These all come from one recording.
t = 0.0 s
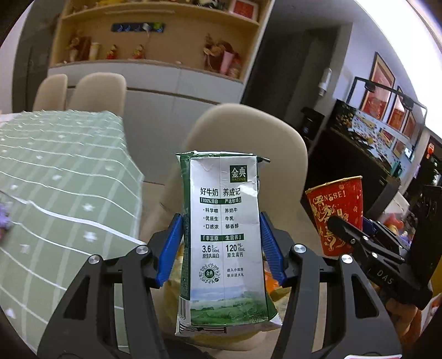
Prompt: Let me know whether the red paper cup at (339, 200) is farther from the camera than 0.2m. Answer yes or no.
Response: no

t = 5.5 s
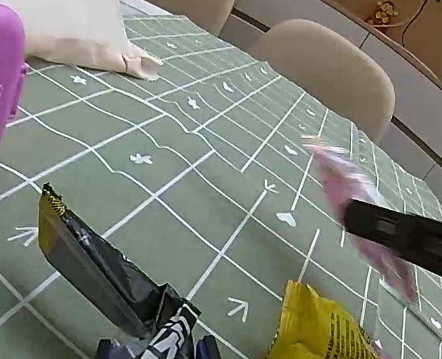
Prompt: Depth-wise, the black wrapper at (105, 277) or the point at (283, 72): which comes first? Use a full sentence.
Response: Between the point at (283, 72) and the black wrapper at (105, 277), the nearer to the camera turns out to be the black wrapper at (105, 277).

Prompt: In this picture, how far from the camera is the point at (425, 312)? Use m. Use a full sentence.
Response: The distance between the lens and the point at (425, 312) is 0.297m.

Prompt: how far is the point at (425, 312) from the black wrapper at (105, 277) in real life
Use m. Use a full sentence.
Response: The distance separating the black wrapper at (105, 277) and the point at (425, 312) is roughly 0.293m.

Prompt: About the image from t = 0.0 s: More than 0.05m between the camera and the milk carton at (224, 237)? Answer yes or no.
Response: yes

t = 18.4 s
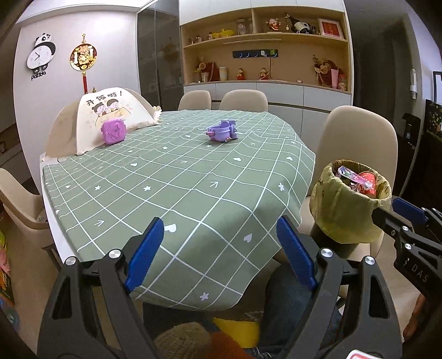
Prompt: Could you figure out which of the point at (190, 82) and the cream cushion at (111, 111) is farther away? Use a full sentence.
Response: Between the point at (190, 82) and the cream cushion at (111, 111), the one lying at greater depth is the point at (190, 82).

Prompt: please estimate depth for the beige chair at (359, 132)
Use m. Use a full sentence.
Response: The z-distance from the camera to the beige chair at (359, 132) is 0.528m.

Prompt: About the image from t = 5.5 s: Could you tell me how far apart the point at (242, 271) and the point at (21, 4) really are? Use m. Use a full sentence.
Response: The point at (242, 271) and the point at (21, 4) sit about 0.234m from each other.

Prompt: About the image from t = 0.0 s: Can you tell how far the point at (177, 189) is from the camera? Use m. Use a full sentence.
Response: The camera is separated from the point at (177, 189) by 0.522m.

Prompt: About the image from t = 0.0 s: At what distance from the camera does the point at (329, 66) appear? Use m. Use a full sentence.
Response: The depth at the point at (329, 66) is 1.391m.

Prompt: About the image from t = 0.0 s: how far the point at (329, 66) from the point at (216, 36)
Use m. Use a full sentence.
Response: distance from the point at (329, 66) to the point at (216, 36) is roughly 1.409m

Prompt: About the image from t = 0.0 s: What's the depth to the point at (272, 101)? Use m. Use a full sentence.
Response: The z-distance from the camera to the point at (272, 101) is 2.579m.

